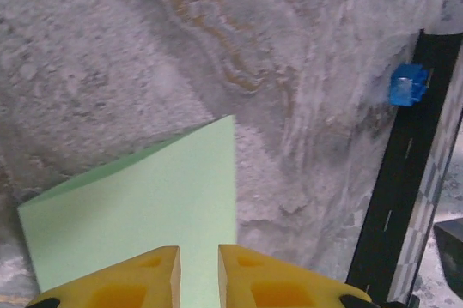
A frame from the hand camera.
Give me the side offset to the green paper sheet located at x=167, y=195, measured from the fingertips. In m, please. Leave out the unit. Use signs: + is right.
Answer: -0.012
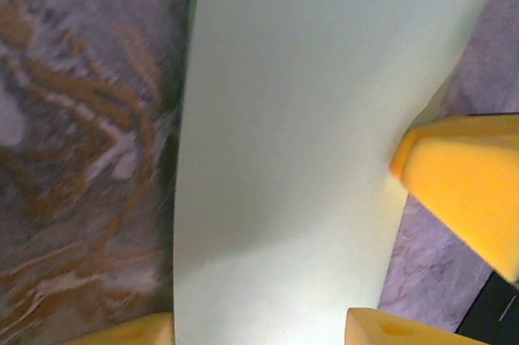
Give me the side offset to the paper located at x=337, y=15, measured from the fingertips. In m, please. Leave out the unit. Count right as positive.
Answer: 0.015
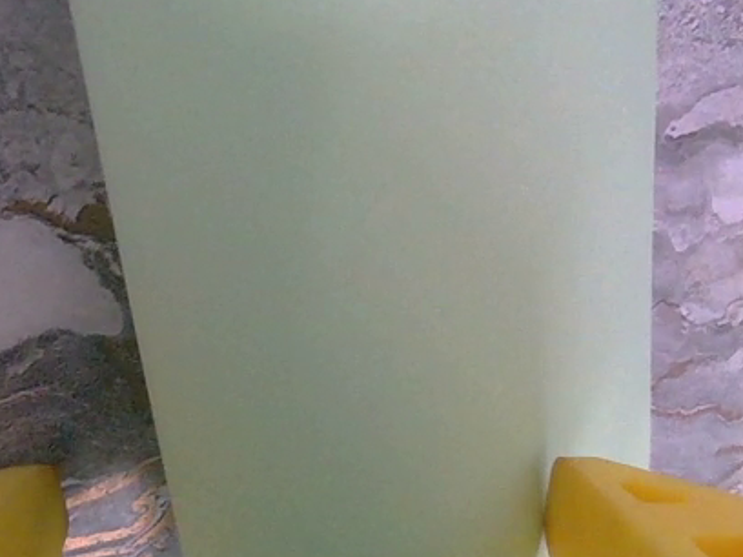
Give me the side offset to the green paper located at x=366, y=13, measured from the fingertips. In m, please. Leave out the unit. Use signs: + is right.
Answer: 0.008
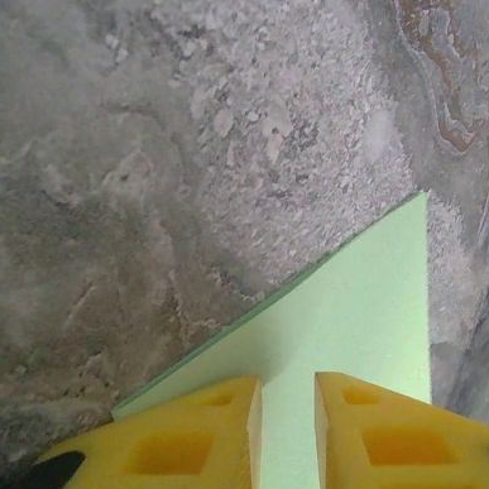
Give me the side offset to the green paper located at x=350, y=316, measured from the fingertips. In m, please. Leave out the unit. Count right as positive.
Answer: 0.017
